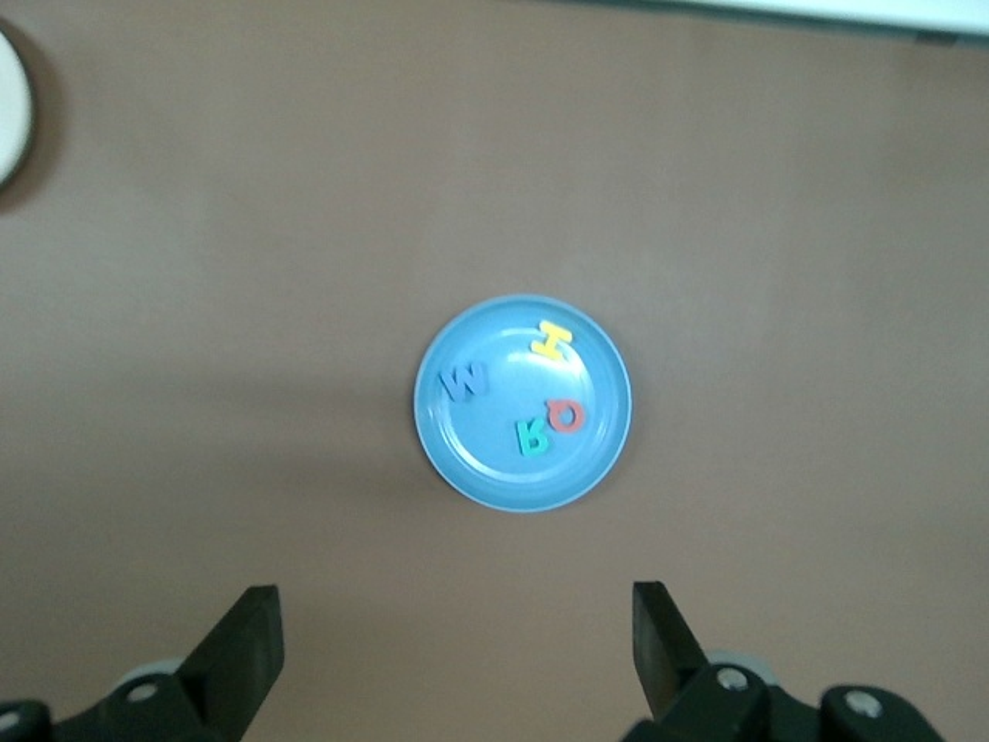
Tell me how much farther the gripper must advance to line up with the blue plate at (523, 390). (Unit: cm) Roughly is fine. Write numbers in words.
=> Forty centimetres.
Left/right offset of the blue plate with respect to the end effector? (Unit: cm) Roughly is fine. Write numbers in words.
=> Right by four centimetres.
